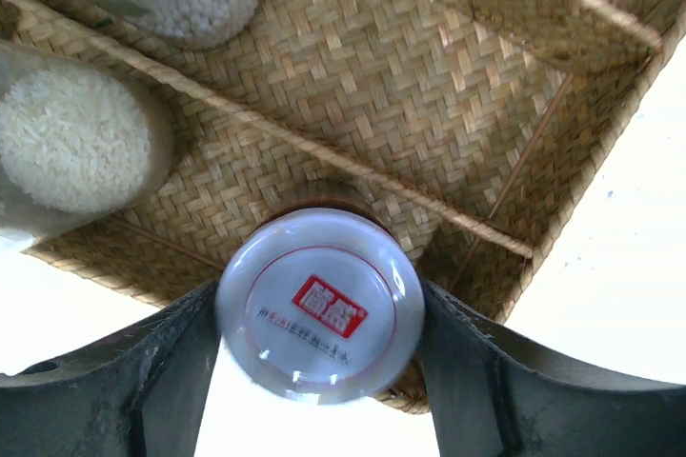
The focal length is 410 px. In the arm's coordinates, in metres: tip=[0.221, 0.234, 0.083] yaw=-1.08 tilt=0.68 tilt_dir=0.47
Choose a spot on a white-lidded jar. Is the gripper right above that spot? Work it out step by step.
White-lidded jar: at (322, 304)
Spot straight below the gripper: (319, 288)
Offset right in the image ≈ 0.001 m
Offset up in the image ≈ 0.006 m, ignoring height (the point only appears below the landing spot because of the viewpoint)
Image right, in the arm's axes = (cos(yaw), sin(yaw)) = (cos(-1.08), sin(-1.08)) = (0.471, -0.882)
Image up, in the arm's axes = (-sin(yaw), cos(yaw)) = (0.882, 0.471)
Move = offset right × image right + offset up × image up = 0.001 × (0.471, -0.882) + 0.006 × (0.882, 0.471) = (0.006, 0.002) m
Goal = tip + move = (0.221, 0.234) + (0.006, 0.002) = (0.227, 0.236) m
Distance to move = √(0.006² + 0.002²) = 0.006 m
Lined up (within 0.02 m)? 0.006 < 0.02, so yes
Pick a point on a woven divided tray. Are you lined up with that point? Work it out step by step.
Woven divided tray: at (454, 104)
Spot straight below the gripper: (319, 288)
Offset right in the image ≈ 0.068 m
Offset up in the image ≈ 0.072 m
Image right, in the arm's axes = (cos(yaw), sin(yaw)) = (cos(-1.08), sin(-1.08)) = (0.471, -0.882)
Image up, in the arm's axes = (-sin(yaw), cos(yaw)) = (0.882, 0.471)
Move = offset right × image right + offset up × image up = 0.068 × (0.471, -0.882) + 0.072 × (0.882, 0.471) = (0.096, -0.026) m
Goal = tip + move = (0.221, 0.234) + (0.096, -0.026) = (0.317, 0.208) m
Distance to move = √(0.096² + (-0.026)²) = 0.099 m
Lined up (within 0.02 m)? 0.099 ≥ 0.02, so no
